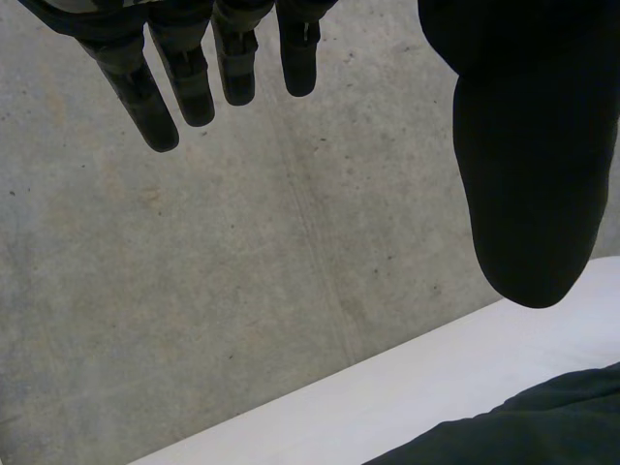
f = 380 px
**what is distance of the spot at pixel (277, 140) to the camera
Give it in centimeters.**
70.4cm.

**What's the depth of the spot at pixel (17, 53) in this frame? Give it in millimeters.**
602mm.

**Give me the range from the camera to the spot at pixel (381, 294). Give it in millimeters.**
743mm.

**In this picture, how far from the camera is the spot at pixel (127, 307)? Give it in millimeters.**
626mm.

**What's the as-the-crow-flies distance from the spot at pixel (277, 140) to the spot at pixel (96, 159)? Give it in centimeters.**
30.7cm.

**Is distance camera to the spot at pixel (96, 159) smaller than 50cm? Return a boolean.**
False

